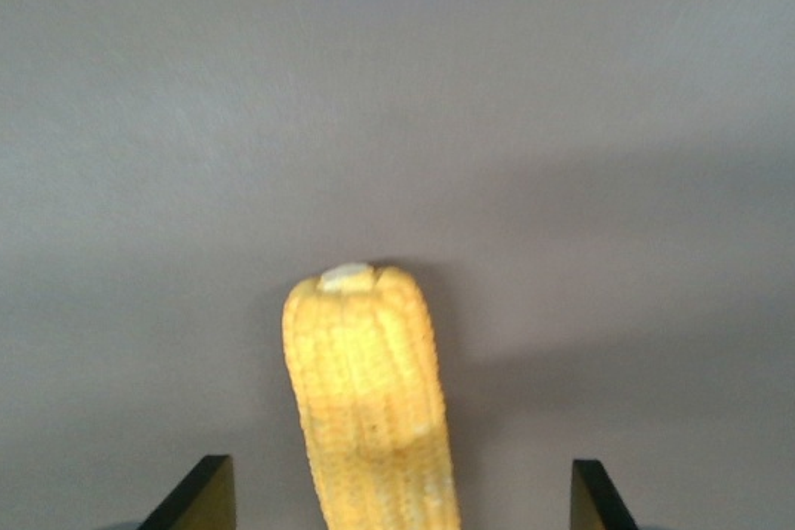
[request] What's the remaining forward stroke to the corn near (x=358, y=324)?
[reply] Along the tool axis, the corn near (x=358, y=324) sits beyond the tool tip by 18 millimetres.
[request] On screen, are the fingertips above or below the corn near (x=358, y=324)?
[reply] In the photo, the fingertips are below the corn near (x=358, y=324).
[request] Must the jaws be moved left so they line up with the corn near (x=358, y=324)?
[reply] Yes
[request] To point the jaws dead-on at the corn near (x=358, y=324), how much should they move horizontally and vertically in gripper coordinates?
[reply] The in-plane displacement from the gripper axis to the corn near (x=358, y=324) amounts to 16 millimetres left and 39 millimetres up.
